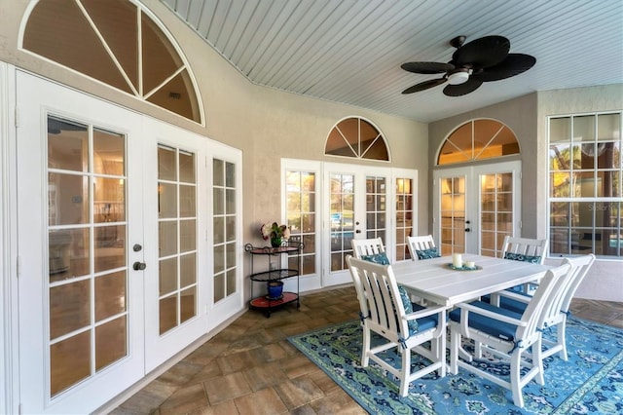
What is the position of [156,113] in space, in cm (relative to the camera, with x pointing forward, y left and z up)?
(239, 133, 80)

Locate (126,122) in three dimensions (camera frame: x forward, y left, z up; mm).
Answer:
(2119, 1405, 645)

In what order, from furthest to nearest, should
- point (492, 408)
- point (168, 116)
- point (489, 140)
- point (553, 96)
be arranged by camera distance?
point (489, 140), point (553, 96), point (168, 116), point (492, 408)

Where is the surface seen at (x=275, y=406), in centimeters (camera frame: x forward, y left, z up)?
(199, 25, -142)

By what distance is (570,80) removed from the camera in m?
3.93

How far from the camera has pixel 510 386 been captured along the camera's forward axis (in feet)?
6.64

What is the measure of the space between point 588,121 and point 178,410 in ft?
20.2

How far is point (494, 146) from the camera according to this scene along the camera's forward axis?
16.1ft

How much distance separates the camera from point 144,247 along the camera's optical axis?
2.27m

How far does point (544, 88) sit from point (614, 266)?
2776mm

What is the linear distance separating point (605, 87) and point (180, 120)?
227 inches

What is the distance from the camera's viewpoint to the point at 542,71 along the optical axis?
365 cm

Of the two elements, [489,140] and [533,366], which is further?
[489,140]

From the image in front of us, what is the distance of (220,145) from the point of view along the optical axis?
10.6 feet

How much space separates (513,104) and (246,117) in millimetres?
4312

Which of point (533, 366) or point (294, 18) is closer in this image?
point (533, 366)

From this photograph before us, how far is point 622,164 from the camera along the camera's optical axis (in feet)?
13.1

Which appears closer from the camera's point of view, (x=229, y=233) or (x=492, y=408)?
(x=492, y=408)

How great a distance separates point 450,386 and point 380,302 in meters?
0.87

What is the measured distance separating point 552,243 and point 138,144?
18.6ft

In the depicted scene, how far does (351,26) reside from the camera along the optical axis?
2729mm

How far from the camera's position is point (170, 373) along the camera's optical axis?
7.73 feet

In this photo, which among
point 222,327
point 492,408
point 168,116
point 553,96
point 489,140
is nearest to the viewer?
point 492,408
